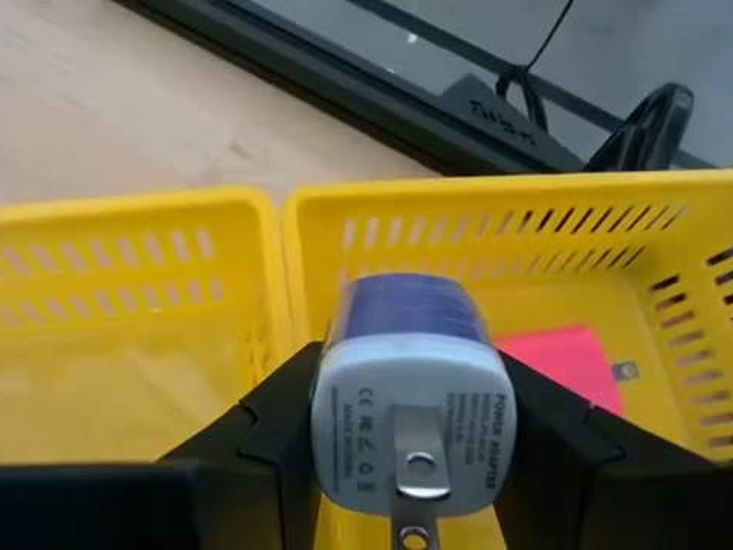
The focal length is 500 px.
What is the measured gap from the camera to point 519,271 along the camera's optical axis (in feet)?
0.60

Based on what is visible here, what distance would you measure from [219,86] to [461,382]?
0.19 meters

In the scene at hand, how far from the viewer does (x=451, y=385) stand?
73 mm

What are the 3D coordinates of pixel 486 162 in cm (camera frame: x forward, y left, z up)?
(20.3, -4.8, 4.5)

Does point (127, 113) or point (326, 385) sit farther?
point (127, 113)

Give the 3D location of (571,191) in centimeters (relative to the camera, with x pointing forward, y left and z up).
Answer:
(14.8, -6.0, 2.4)

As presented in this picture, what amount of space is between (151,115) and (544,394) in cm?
18.8

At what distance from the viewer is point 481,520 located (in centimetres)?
15.6

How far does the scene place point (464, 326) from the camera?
0.08m

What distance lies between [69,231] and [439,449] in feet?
0.34

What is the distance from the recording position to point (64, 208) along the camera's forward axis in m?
0.12

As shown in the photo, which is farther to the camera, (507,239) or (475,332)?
(507,239)

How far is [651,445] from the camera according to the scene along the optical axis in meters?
0.06

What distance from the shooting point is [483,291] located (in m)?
0.19

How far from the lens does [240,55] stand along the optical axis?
219 millimetres

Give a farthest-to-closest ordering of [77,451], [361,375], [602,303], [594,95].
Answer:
[594,95] > [602,303] > [77,451] > [361,375]

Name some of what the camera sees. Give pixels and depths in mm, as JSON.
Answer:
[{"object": "power adapter", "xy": [402, 401], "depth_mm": 73}, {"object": "yellow basket", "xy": [712, 320], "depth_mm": 171}]

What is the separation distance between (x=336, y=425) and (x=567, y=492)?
3.2 cm
